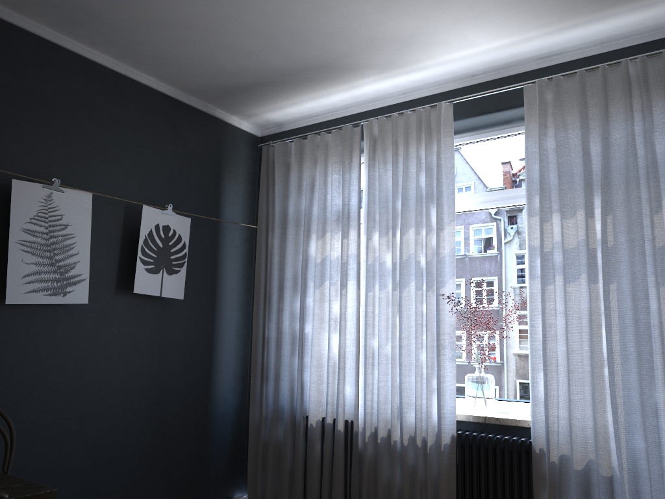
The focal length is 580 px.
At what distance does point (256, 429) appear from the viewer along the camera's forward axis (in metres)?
4.19

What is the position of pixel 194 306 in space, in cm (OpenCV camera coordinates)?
(-99, 34, 414)

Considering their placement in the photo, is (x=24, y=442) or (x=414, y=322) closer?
(x=24, y=442)

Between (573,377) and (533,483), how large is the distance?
622 mm

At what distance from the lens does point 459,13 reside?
3.08 m

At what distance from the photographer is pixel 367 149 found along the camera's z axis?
13.1 feet

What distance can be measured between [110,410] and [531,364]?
2504mm

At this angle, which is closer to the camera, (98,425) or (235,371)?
(98,425)

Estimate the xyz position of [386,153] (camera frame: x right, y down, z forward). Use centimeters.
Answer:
(37, -71, 389)

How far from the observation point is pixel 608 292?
2.95 m

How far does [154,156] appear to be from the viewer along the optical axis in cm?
393

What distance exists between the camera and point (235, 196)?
4558 millimetres

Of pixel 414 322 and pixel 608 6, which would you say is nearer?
pixel 608 6

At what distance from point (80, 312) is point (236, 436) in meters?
1.63

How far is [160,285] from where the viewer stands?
148 inches

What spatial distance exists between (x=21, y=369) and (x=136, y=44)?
1.99m

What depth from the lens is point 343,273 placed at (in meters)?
3.93

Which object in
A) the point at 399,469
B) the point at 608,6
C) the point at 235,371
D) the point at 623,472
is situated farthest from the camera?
the point at 235,371

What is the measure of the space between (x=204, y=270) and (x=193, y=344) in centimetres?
54

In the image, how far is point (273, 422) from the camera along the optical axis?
4.12 m

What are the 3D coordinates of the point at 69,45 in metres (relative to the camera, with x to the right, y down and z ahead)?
(-1.57, -1.27, 3.44)

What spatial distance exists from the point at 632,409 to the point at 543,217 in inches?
42.6

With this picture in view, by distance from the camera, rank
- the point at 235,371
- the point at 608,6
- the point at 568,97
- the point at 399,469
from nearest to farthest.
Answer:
the point at 608,6
the point at 568,97
the point at 399,469
the point at 235,371
